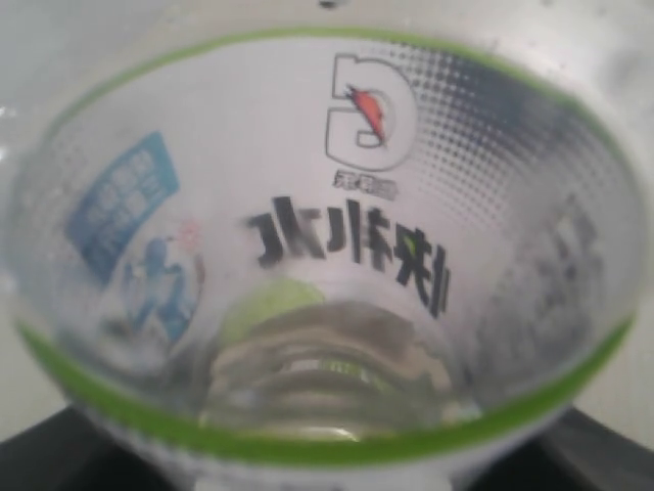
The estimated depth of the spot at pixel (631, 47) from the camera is 0.328 m.
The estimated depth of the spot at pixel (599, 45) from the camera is 0.338 m.
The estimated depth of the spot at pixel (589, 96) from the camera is 0.302 m.
